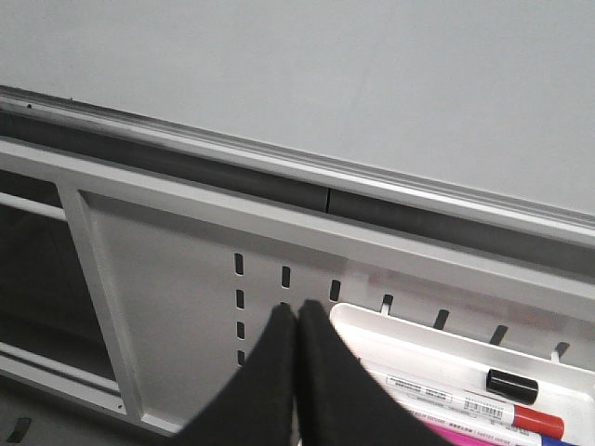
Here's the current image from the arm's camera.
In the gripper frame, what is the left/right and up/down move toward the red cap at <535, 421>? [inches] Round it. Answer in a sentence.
In the gripper's own frame, pointing the fingers straight at the red cap at <535, 421> calls for a shift of 6in to the right and 6in down.
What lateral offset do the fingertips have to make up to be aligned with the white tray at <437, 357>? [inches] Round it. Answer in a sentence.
Compared with the fingertips, the white tray at <437, 357> sits off to the side by 4in to the right.
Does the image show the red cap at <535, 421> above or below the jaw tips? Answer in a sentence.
The red cap at <535, 421> appears below the jaw tips in the image.
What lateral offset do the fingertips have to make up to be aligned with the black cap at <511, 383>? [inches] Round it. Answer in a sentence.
Compared with the fingertips, the black cap at <511, 383> sits off to the side by 6in to the right.
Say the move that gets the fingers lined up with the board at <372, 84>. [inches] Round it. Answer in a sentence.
To line the gripper up with the board at <372, 84>, it should move 2in to the right and 2in up.
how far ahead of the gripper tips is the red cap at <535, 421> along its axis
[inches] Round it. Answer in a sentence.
Measured along the approach axis, the fingertips are short of the red cap at <535, 421> by 5in.
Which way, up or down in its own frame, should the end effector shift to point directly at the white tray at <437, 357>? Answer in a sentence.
In the gripper's own frame, pointing straight at the white tray at <437, 357> requires the gripper to move down.
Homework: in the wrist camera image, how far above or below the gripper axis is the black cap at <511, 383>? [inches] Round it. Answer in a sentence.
To bring the jaws onto the black cap at <511, 383> vertically in the wrist view, the gripper should travel 6in down.
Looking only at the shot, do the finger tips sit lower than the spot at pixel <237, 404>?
No.
